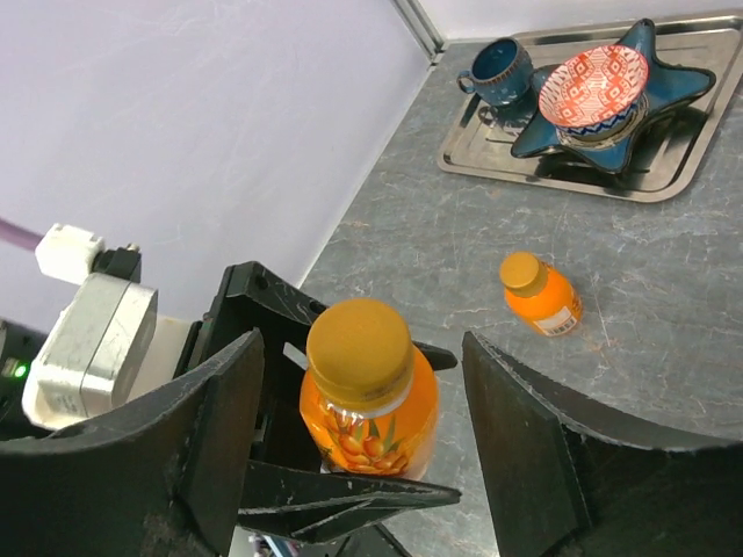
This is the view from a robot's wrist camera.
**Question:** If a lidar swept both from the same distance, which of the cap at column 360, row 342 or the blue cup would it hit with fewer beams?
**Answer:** The cap.

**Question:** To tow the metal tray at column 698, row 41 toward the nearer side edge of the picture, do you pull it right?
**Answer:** Yes.

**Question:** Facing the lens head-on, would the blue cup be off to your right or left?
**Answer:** Left.

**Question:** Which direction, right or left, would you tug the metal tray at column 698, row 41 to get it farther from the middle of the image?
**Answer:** Right.

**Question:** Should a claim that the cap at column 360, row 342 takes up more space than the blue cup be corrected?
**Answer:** Yes.

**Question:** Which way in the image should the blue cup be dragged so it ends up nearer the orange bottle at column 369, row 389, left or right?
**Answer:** Left.

